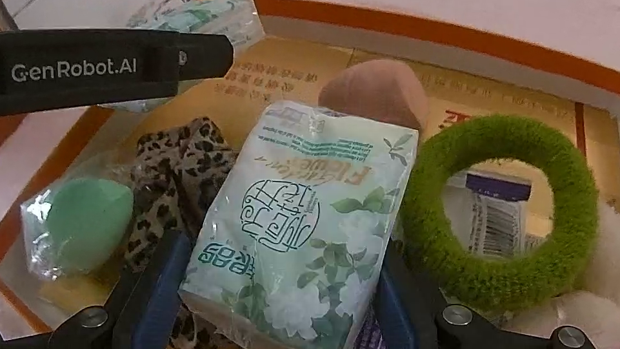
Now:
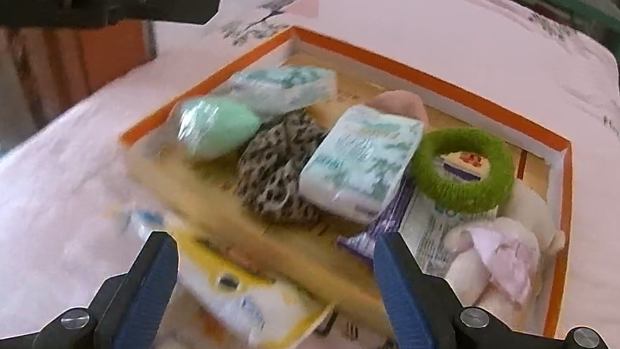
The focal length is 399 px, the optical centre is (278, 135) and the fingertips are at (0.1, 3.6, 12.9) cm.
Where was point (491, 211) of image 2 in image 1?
[565, 292]
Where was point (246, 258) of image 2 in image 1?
out of view
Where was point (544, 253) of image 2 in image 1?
out of view
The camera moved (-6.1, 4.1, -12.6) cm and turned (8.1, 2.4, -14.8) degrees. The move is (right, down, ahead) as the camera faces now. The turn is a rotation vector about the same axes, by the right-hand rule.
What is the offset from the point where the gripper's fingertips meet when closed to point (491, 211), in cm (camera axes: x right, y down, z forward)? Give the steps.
In image 1: (565, 292)
Lens distortion: too large to triangulate
Depth ≈ 21.8 cm
Right of the camera ≈ 13.1 cm
Down from the camera ≈ 4.6 cm
From the fingertips = (right, down, depth) - fingertips = (13.1, 4.6, 21.8) - (0.1, 3.6, 12.9) = (13.0, 1.0, 8.9) cm
Between the fingers? no
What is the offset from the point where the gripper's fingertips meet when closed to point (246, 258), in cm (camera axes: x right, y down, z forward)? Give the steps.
In image 1: out of view, so can't triangulate
Depth ≈ 21.9 cm
Right of the camera ≈ -1.8 cm
Down from the camera ≈ 7.0 cm
From the fingertips = (right, down, depth) - fingertips = (-1.8, 7.0, 21.9) - (0.1, 3.6, 12.9) = (-1.9, 3.4, 9.0) cm
Between the fingers? no
